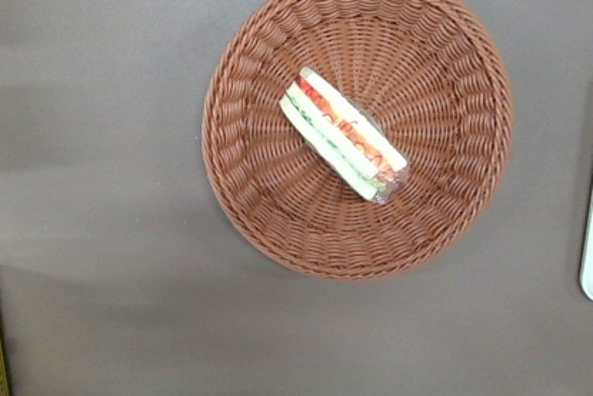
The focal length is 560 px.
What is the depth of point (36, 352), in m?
0.661
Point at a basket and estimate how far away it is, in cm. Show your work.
Location: (390, 37)
Endpoints: (203, 122), (510, 122)
Size in the image = 510 - 203 = 307 px
Actual size: about 29.0 cm
Depth = focal length * actual size / size in the image = 560 * 29.0 / 307 = 52.9 cm
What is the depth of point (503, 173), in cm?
59.0
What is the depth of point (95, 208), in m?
0.612
